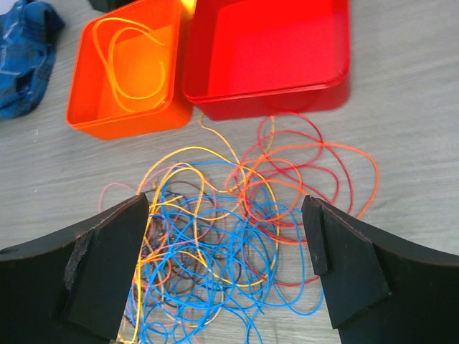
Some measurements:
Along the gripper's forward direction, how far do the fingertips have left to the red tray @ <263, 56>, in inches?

10.5

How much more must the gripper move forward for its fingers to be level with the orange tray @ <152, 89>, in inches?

11.4

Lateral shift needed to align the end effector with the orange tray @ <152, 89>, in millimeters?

left: 118

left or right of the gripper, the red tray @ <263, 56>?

right

